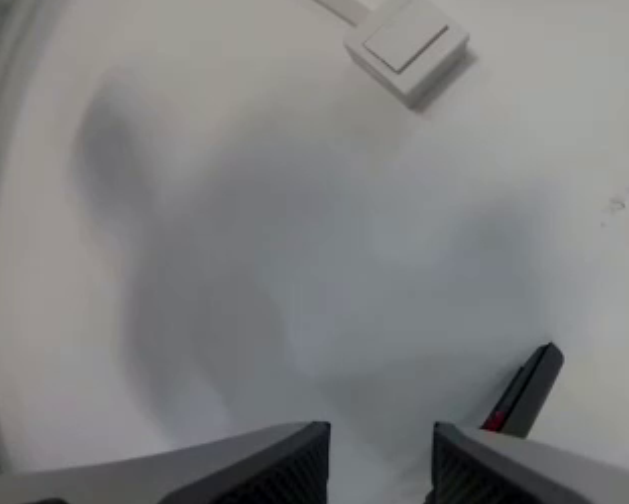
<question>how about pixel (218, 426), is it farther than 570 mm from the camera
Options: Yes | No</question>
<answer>No</answer>
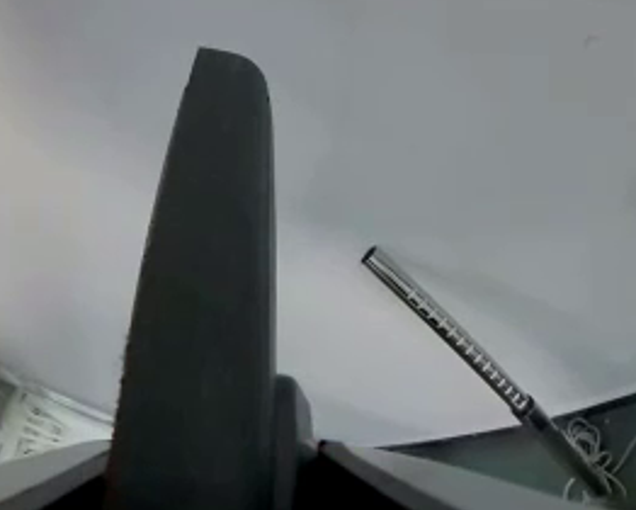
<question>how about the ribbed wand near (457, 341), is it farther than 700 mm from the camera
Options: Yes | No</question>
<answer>No</answer>
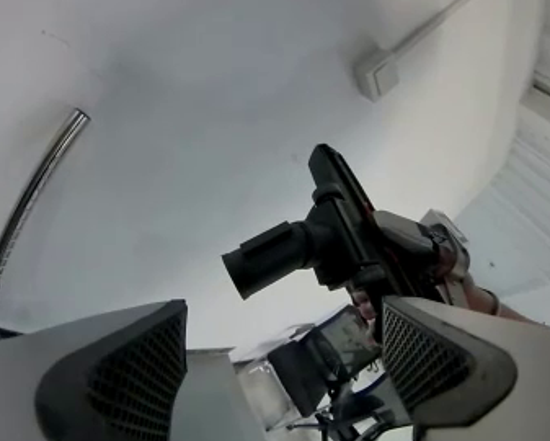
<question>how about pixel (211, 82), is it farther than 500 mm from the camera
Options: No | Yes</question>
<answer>No</answer>
